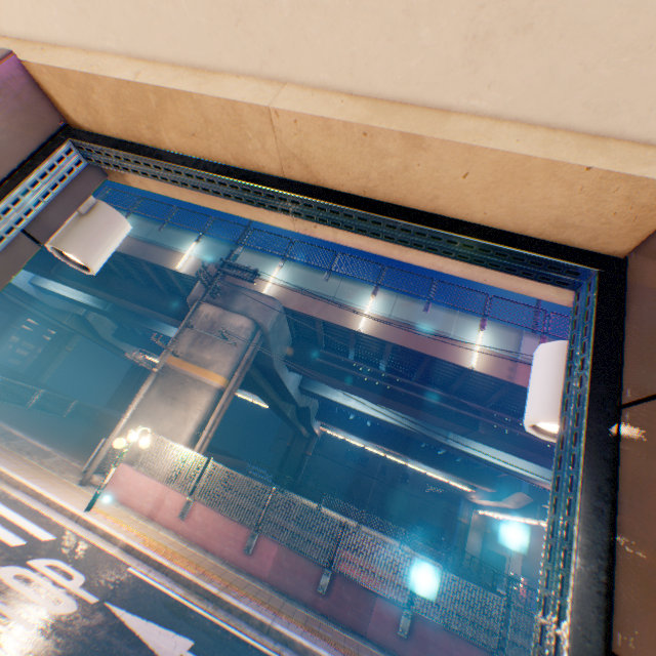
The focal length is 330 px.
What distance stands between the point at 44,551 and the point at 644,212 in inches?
390

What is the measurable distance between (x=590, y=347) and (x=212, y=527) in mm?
11603

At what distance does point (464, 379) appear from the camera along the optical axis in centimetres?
1560

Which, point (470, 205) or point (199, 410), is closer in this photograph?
point (470, 205)

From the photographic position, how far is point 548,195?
106 centimetres

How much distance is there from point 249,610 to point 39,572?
13.8 ft

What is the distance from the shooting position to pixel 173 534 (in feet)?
31.9

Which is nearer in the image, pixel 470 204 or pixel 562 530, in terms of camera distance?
pixel 562 530

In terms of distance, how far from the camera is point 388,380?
17.3 meters

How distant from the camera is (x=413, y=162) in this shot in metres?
1.14

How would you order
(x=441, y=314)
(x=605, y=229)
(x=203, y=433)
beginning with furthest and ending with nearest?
(x=441, y=314) > (x=203, y=433) > (x=605, y=229)

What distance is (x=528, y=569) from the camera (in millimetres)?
32062

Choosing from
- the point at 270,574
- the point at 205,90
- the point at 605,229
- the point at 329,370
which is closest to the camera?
the point at 605,229

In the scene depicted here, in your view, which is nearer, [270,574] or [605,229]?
[605,229]

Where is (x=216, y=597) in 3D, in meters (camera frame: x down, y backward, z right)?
(6.15, -7.50, -2.54)

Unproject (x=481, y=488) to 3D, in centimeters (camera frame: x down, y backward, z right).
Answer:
(1591, -3253, 1520)

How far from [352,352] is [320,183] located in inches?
626

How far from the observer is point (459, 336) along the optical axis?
47.4 feet

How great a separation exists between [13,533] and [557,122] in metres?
10.4

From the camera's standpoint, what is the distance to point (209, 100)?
1249 mm

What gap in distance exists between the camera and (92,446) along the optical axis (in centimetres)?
1562

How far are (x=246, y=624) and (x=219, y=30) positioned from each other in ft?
31.8

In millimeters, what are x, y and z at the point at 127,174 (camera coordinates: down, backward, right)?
(-887, -1899, -1160)
